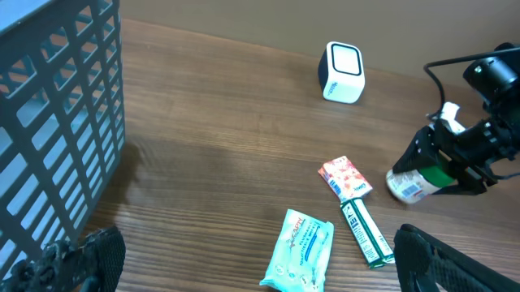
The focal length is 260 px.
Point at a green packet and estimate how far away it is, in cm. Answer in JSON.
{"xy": [374, 246], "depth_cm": 35.8}
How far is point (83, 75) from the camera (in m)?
0.210
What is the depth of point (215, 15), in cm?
65.5
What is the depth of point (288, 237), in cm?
33.6
